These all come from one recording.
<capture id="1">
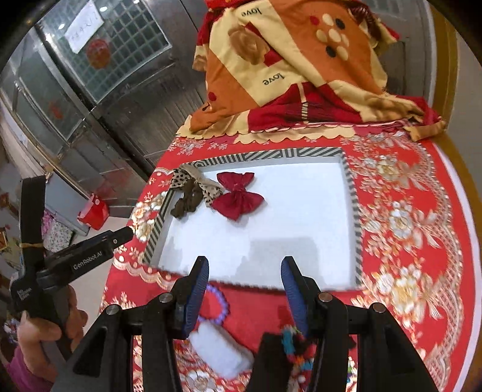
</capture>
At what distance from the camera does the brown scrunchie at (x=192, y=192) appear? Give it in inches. 14.2
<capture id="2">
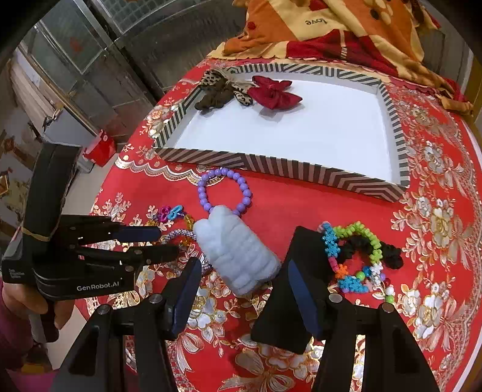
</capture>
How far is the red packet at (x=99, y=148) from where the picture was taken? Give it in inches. 71.7
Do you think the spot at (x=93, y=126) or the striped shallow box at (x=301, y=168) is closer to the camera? striped shallow box at (x=301, y=168)
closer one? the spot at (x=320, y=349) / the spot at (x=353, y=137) spot at (x=320, y=349)
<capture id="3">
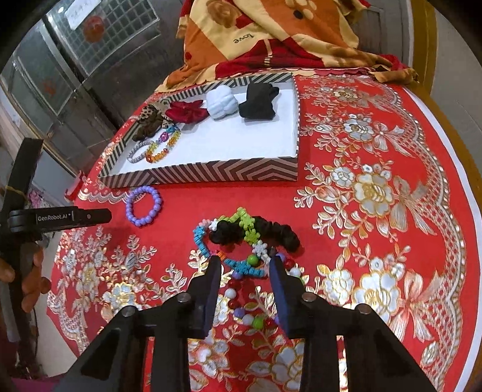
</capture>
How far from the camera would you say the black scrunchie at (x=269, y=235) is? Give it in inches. 6.1
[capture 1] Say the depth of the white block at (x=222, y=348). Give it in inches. 6.4
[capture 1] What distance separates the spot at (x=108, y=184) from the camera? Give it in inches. 61.5
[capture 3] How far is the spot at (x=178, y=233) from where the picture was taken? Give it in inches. 7.8
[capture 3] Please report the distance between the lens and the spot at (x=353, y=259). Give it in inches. 5.3
